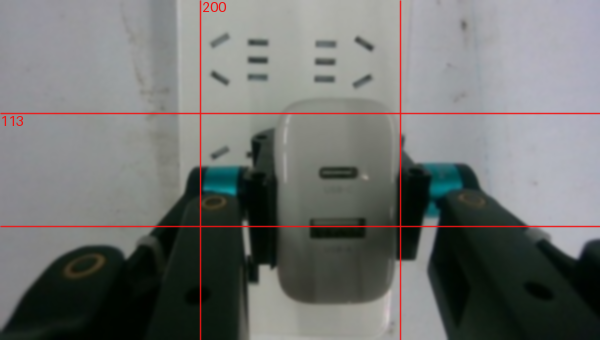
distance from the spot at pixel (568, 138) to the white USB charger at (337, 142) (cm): 12.9
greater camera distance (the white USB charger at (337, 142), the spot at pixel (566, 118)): spot at pixel (566, 118)
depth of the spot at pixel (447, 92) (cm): 14.3
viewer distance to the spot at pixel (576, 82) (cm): 14.1
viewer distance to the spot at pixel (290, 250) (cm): 9.1
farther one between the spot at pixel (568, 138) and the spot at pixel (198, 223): spot at pixel (568, 138)
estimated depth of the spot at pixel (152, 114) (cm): 14.7
